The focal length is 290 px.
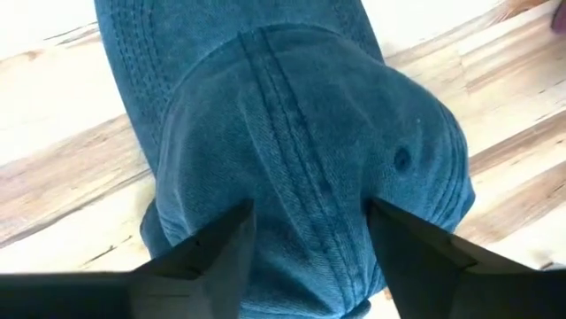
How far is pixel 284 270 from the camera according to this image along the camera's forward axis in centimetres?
10.0

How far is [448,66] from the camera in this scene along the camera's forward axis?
0.697 feet

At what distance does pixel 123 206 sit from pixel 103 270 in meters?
0.04

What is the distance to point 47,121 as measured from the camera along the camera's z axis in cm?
16.0

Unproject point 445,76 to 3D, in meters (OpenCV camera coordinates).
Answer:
(0.117, -0.063, 0.213)

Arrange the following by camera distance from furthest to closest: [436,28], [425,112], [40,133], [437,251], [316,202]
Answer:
[436,28] → [40,133] → [425,112] → [316,202] → [437,251]

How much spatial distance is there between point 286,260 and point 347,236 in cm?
2.3

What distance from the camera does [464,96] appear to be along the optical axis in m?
0.22

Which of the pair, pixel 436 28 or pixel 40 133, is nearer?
pixel 40 133

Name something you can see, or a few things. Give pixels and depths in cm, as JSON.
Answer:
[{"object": "crown", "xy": [307, 211], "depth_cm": 9.7}]

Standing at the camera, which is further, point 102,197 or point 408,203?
point 102,197

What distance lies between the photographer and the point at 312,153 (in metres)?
0.10

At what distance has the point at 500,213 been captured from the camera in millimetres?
248

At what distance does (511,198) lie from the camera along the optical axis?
247mm

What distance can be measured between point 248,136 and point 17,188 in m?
0.15

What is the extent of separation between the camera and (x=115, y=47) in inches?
6.18

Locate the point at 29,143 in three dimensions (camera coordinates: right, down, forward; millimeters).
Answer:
(-146, -10, 160)

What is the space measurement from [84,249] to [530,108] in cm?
34.4
